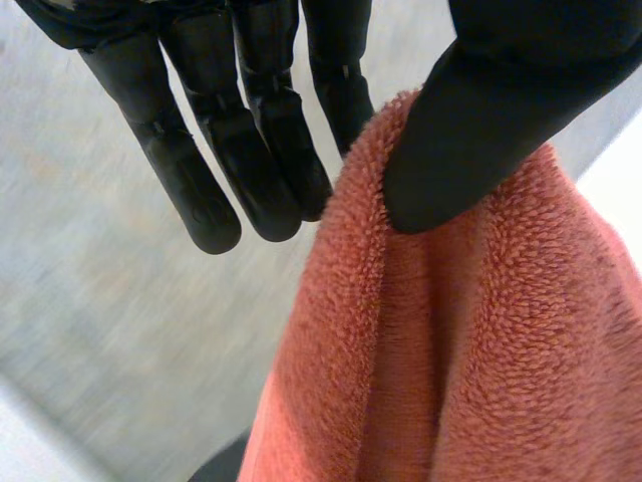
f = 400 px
Compute the depth of pixel (104, 385) in camera coordinates. I need it in centimetres.
Answer:
52.9 centimetres
How far back from the lens is pixel (219, 318) in centimetres?
Answer:
56.5 centimetres
Please tell me the depth of pixel (203, 461) as seen from the camera. I need it in centimetres.
Answer:
54.4 centimetres
What's the depth to pixel (242, 247) in centimetres?
Answer:
58.0 centimetres
Tell me the distance from the viewpoint to pixel (101, 462). I need it in centimetres.
Answer:
52.0 centimetres
From where this photo was taken, how far away is pixel (105, 307) in centimetres?
Answer:
53.8 centimetres
